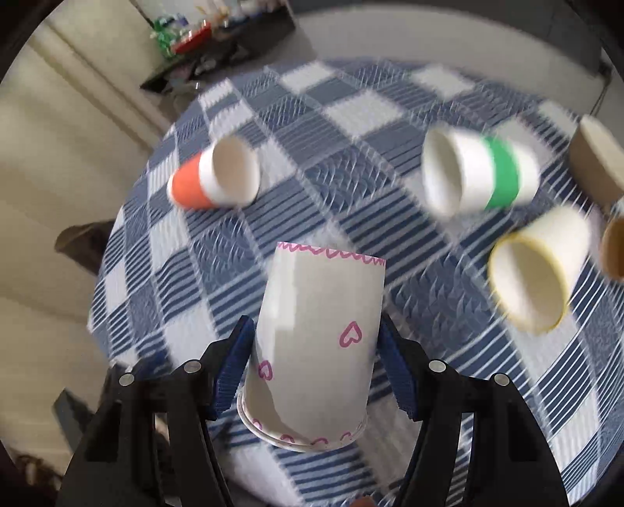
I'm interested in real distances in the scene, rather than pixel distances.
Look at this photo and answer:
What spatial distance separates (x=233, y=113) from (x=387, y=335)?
1.301 ft

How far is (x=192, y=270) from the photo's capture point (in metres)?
0.24

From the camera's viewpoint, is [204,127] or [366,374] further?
[204,127]

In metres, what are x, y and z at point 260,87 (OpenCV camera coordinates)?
(-0.089, -0.303, 0.339)

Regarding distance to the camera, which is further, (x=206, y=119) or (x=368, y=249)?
(x=206, y=119)

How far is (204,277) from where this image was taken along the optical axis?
0.774 ft

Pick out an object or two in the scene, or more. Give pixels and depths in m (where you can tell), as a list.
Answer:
- green-banded cup (479, 175): 0.122 m
- yellow-rimmed cup (534, 268)

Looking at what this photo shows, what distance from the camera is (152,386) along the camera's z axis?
0.06m

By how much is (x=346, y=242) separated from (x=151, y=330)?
25.0 cm

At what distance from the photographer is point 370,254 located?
7.59 inches

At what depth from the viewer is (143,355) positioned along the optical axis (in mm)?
232

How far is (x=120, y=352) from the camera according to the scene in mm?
248

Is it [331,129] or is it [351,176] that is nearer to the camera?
[351,176]

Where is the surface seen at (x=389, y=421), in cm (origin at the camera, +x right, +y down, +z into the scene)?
(6.0, 12.3, 14.5)

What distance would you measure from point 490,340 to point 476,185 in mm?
116

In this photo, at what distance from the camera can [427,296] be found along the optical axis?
0.550 feet

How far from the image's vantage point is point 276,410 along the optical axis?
3.44 inches

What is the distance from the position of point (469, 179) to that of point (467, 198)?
13 millimetres
